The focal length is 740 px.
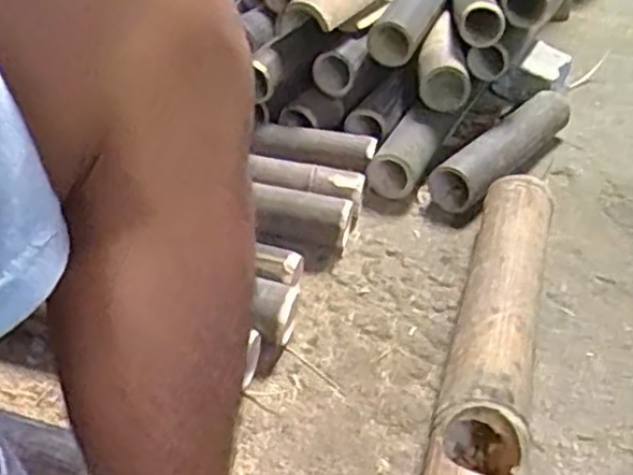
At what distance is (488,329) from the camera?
660 mm

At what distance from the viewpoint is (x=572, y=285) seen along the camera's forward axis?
85.6 cm

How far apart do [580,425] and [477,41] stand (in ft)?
1.866

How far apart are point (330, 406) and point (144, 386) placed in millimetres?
355

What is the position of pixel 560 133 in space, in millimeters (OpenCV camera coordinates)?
(379, -161, 1130)

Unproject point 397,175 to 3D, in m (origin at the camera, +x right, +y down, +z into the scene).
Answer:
(0.101, -0.077, 0.918)

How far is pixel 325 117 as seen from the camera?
102.0 centimetres

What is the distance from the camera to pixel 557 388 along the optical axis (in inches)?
28.22

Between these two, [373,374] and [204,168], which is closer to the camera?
[204,168]

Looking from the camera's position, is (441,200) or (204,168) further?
(441,200)

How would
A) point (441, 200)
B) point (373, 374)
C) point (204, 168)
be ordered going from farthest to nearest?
1. point (441, 200)
2. point (373, 374)
3. point (204, 168)

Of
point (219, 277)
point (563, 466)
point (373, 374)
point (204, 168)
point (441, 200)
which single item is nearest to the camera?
point (204, 168)

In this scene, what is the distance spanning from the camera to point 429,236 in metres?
0.911

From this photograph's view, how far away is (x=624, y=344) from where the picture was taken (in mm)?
769

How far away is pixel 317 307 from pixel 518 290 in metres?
0.219

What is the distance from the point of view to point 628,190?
1000 millimetres

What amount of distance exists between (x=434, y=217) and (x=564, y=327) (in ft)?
0.771

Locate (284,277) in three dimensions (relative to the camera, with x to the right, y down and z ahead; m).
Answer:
(-0.033, 0.042, 0.762)

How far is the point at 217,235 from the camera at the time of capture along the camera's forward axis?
0.350 meters

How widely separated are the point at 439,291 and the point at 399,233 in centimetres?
11.6

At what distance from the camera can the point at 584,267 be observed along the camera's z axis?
0.873m

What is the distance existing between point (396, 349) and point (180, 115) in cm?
49.8

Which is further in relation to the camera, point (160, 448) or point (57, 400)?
point (57, 400)
